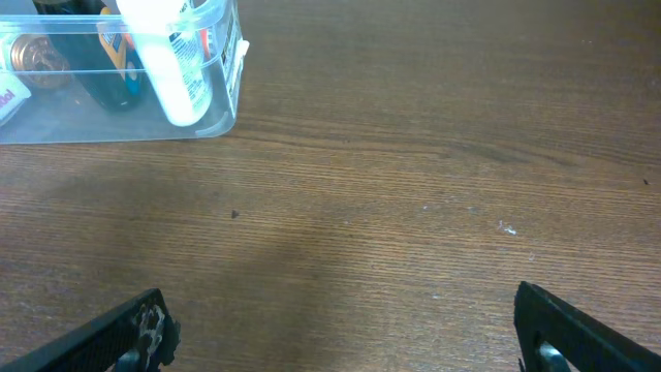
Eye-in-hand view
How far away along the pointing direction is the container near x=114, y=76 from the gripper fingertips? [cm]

13.4 cm forward.

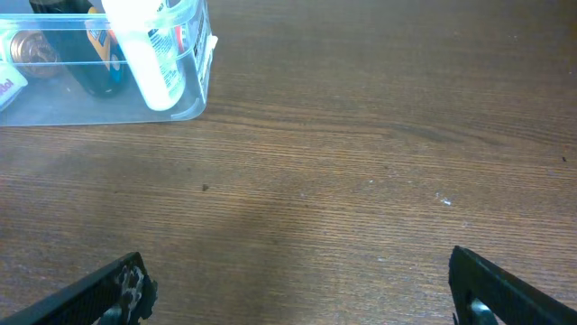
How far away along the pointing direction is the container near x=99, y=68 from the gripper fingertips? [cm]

13.5 cm forward.

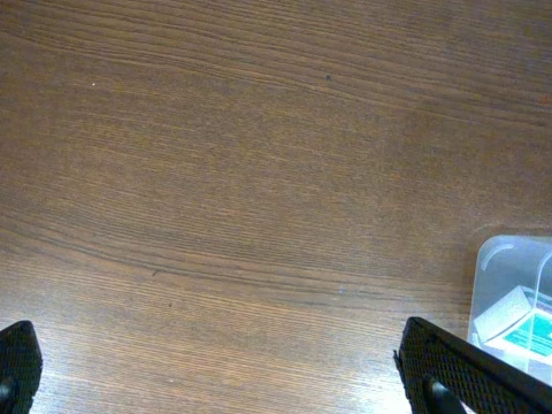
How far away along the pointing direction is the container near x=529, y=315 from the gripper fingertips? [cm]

13.9 cm forward.

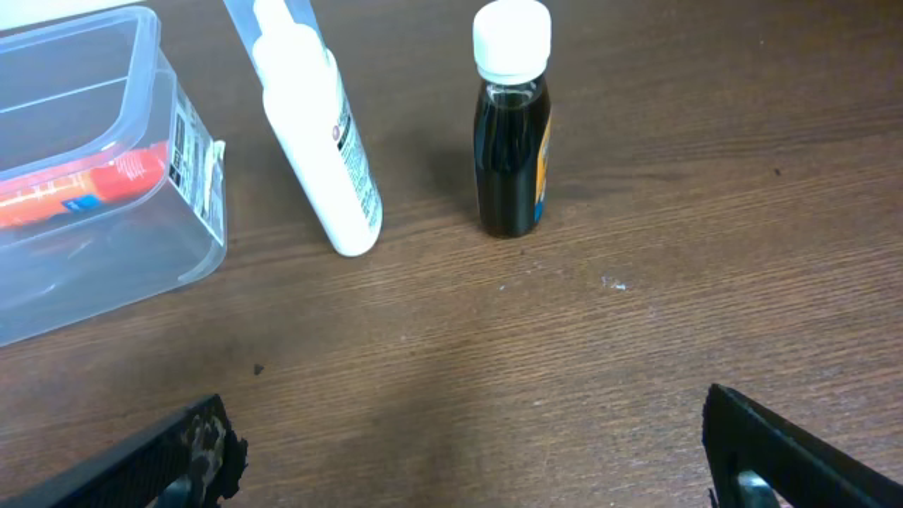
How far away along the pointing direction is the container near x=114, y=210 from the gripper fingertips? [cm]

11.9 cm forward.

